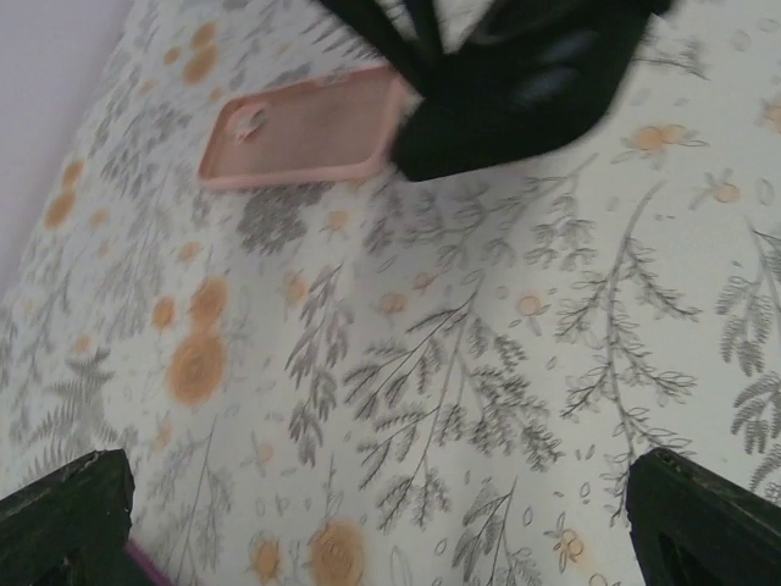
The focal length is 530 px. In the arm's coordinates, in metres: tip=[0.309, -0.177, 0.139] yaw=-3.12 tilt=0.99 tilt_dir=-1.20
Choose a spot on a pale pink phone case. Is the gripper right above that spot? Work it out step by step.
Pale pink phone case: pixel (306, 131)
Going straight down, the gripper lands at: (545, 520)
Error right in the image: about -0.114 m
Error up in the image: about 0.238 m
Image right, in the arm's axes = (cos(yaw), sin(yaw)) = (cos(-3.12), sin(-3.12)) = (-1.000, -0.022)
Image up, in the arm's axes = (-sin(yaw), cos(yaw)) = (0.022, -1.000)
Move = error right * image right + error up * image up = -0.114 * (-1.000, -0.022) + 0.238 * (0.022, -1.000) = (0.119, -0.235) m
Goal = tip + move = (0.309, -0.177) + (0.119, -0.235) = (0.428, -0.412) m
Length of the move = sqrt(0.119^2 + (-0.235)^2) = 0.263 m
Lined up (within 0.02 m)? 0.263 >= 0.02, so no
